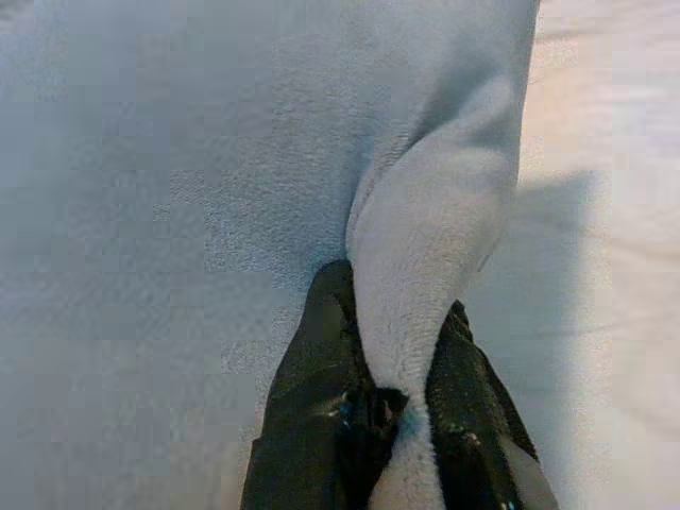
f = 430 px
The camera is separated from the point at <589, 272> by 22.6 cm.
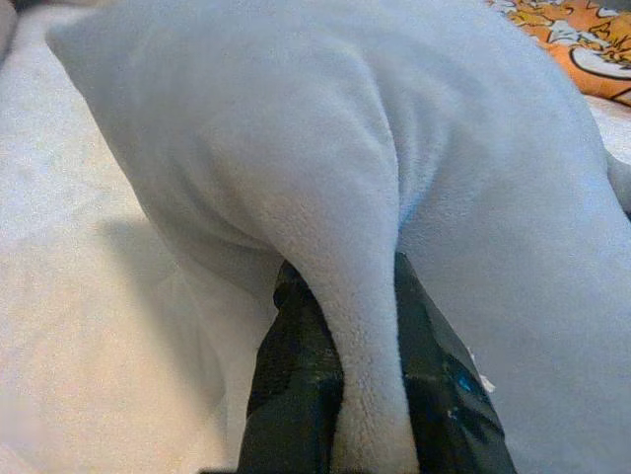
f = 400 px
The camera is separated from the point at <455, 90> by 11.0 cm.
